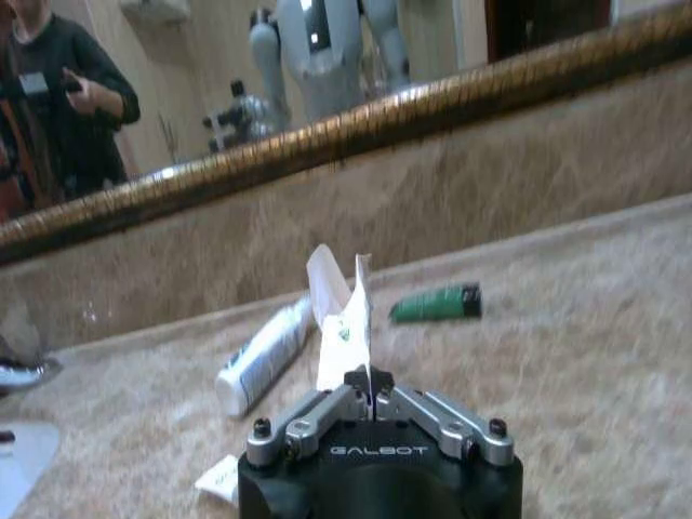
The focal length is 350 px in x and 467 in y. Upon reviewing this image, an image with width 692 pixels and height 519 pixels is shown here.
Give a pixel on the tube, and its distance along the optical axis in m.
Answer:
[265, 357], 0.357 m

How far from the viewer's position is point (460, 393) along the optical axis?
296 mm

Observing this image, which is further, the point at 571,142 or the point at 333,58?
the point at 333,58

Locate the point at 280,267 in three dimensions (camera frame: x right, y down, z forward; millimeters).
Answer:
(-105, 0, 524)

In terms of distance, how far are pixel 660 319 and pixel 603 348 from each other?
59mm

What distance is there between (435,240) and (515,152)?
5.25 inches

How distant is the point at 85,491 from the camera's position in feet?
1.02

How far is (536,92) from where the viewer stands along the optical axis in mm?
436

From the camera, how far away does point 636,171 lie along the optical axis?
1.483ft

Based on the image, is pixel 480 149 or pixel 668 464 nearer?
pixel 668 464

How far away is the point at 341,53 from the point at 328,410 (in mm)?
1204

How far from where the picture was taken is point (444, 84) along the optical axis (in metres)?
0.43

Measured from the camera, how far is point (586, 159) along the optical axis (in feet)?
1.49

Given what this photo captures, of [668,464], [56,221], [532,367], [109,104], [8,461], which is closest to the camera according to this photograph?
[668,464]

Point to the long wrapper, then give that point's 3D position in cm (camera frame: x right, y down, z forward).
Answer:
(348,323), at (-0.2, 3.2, 26.6)

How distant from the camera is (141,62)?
7.134 feet

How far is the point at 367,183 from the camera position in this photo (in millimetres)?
485

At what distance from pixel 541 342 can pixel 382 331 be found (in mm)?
159

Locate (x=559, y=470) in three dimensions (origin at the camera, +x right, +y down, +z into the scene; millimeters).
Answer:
(134, 98, 224)
